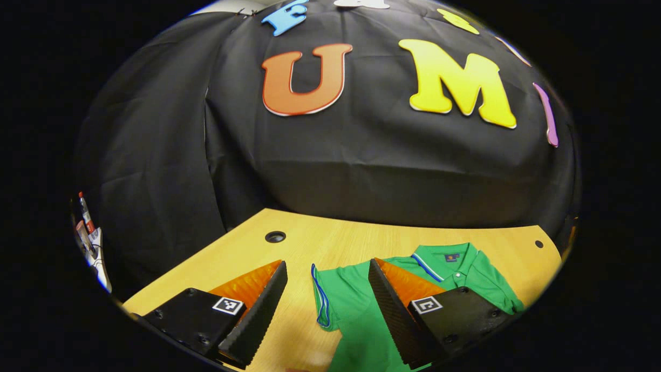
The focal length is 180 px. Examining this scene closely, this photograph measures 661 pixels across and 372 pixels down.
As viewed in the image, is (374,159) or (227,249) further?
(374,159)

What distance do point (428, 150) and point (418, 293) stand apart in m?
0.364

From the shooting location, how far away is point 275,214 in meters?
0.486

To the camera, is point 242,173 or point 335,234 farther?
point 242,173

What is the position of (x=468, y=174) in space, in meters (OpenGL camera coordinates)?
(0.333, 0.035, -0.320)

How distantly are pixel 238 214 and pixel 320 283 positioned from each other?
1.615 feet

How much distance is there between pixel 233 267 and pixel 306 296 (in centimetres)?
15.5

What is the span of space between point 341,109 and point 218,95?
0.455 metres

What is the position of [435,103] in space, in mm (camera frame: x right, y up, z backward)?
(252, 230, -316)

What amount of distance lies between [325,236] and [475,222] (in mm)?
426

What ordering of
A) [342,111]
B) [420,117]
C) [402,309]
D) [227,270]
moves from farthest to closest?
[342,111] → [420,117] → [227,270] → [402,309]

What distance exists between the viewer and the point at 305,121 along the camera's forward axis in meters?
0.428

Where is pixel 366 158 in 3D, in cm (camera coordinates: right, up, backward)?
(8.7, 7.6, -40.6)

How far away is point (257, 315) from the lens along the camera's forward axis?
0.061 meters

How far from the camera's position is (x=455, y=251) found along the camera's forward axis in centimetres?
27.4

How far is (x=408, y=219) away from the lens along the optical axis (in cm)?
40.7

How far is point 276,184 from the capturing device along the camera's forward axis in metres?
0.506

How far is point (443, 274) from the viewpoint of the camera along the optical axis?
219 mm

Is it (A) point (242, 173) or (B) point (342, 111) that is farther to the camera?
(A) point (242, 173)

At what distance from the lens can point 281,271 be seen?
120 millimetres

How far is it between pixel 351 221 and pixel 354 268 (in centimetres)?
20.3

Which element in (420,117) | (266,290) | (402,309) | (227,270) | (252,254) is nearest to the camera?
(402,309)

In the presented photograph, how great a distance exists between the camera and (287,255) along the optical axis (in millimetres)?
310
